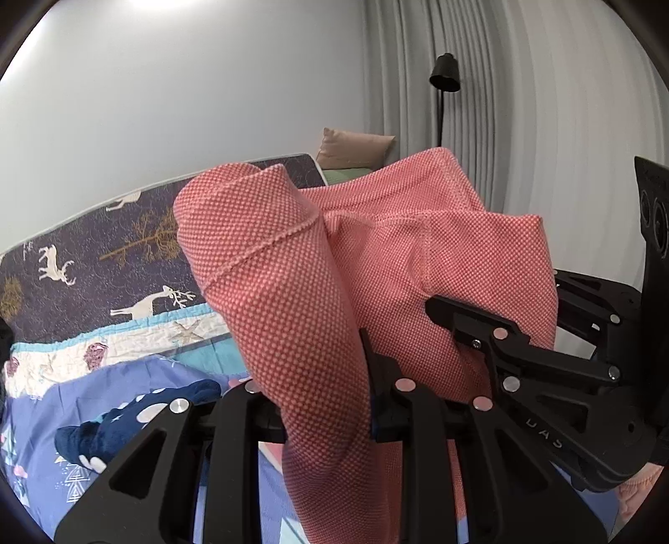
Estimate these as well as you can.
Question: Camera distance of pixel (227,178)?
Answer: 8 cm

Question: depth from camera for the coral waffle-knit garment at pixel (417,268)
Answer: 13 cm

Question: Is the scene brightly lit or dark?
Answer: The scene is brightly lit, with a bright glare at the top of the wall or ceiling.

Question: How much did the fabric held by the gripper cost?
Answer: The photo doesn't show what the fabric cost, so I can't tell.

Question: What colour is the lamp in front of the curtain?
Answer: The lamp is black.

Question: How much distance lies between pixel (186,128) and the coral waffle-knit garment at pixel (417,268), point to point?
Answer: 119 cm

